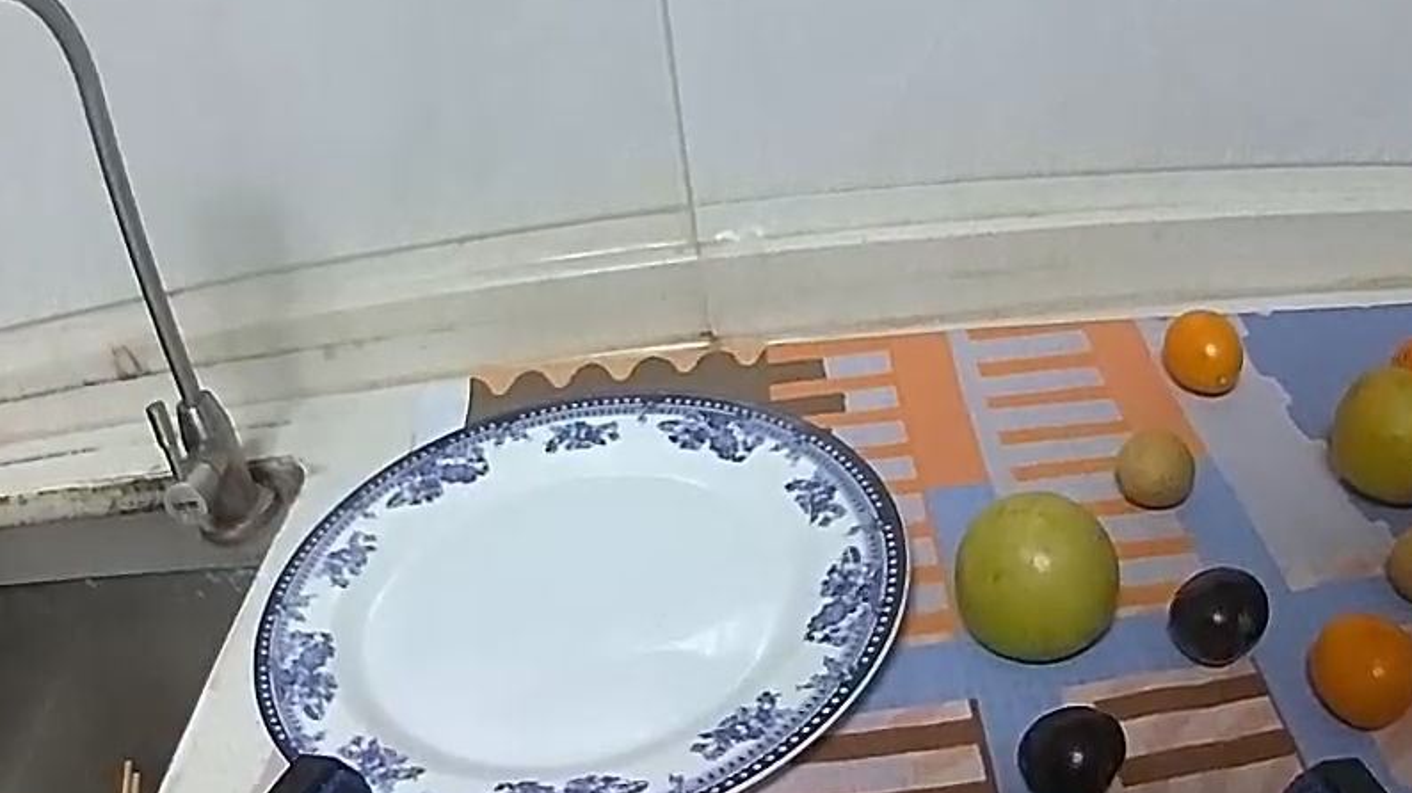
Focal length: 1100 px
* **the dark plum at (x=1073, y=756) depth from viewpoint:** 26.7 cm
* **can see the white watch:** no
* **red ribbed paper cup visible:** no
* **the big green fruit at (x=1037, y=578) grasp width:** 4.9 cm
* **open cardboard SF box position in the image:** not in the image
